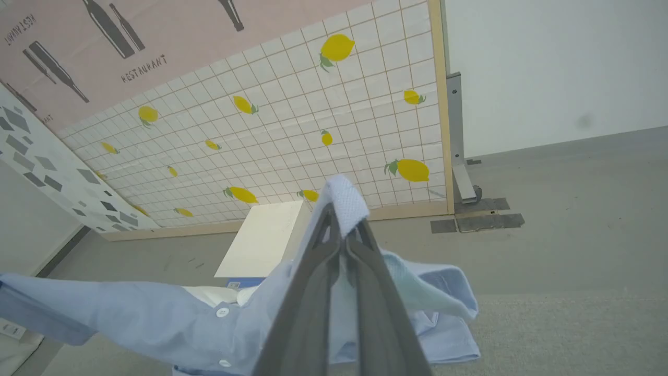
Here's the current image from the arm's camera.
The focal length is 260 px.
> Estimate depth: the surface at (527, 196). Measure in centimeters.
Close to 74.9 cm.
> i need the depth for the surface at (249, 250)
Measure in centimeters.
79.2 cm.
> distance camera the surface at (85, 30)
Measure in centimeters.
Depth: 58.7 cm.
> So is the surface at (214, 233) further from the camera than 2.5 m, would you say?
no
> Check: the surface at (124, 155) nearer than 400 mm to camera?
no
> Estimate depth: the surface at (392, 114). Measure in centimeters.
60.8 cm or so.
